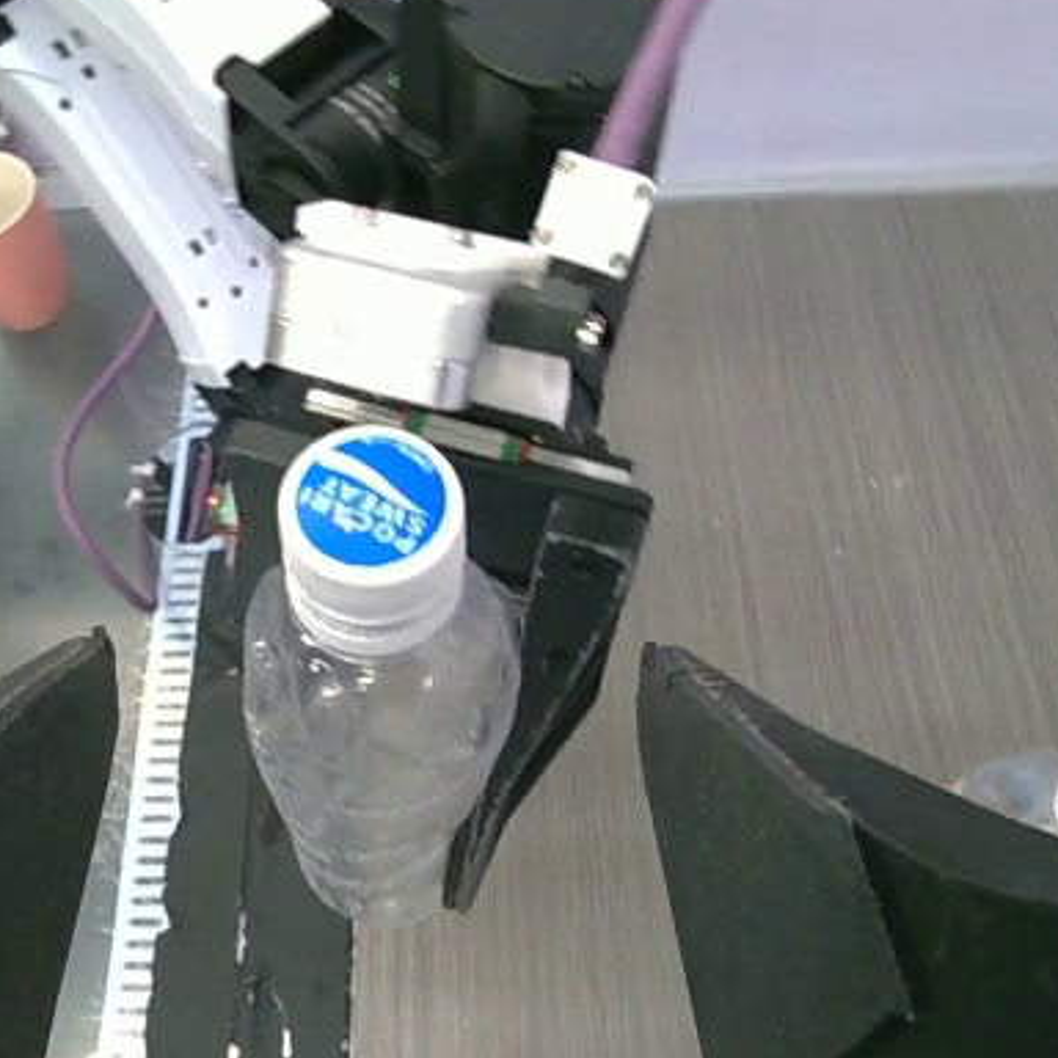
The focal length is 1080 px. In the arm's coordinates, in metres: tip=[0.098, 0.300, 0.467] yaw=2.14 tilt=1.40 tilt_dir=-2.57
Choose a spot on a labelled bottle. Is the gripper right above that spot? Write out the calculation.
Labelled bottle: at (378, 670)
Where the gripper would land: (398, 805)
Gap right in the image ≈ -0.001 m
Gap up in the image ≈ 0.013 m
Image right, in the arm's axes = (cos(yaw), sin(yaw)) = (cos(2.14), sin(2.14)) = (-0.539, 0.842)
Image up, in the arm's axes = (-sin(yaw), cos(yaw)) = (-0.842, -0.539)
Move = gap right × image right + gap up × image up = -0.001 × (-0.539, 0.842) + 0.013 × (-0.842, -0.539) = (-0.010, -0.008) m
New position = tip + move = (0.098, 0.300) + (-0.010, -0.008) = (0.088, 0.292) m
Length of the move = √((-0.010)² + (-0.008)²) = 0.013 m
Lined up (within 0.02 m)? 0.013 < 0.02, so yes
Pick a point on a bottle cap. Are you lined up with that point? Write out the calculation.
Bottle cap: at (373, 516)
Where the gripper would land: (398, 805)
Gap right in the image ≈ 0.000 m
Gap up in the image ≈ 0.025 m
Image right, in the arm's axes = (cos(yaw), sin(yaw)) = (cos(2.14), sin(2.14)) = (-0.539, 0.842)
Image up, in the arm's axes = (-sin(yaw), cos(yaw)) = (-0.842, -0.539)
Move = gap right × image right + gap up × image up = 0.000 × (-0.539, 0.842) + 0.025 × (-0.842, -0.539) = (-0.021, -0.013) m
New position = tip + move = (0.098, 0.300) + (-0.021, -0.013) = (0.077, 0.287) m
Length of the move = √((-0.021)² + (-0.013)²) = 0.025 m
Lined up (within 0.02 m)? 0.025 ≥ 0.02, so no
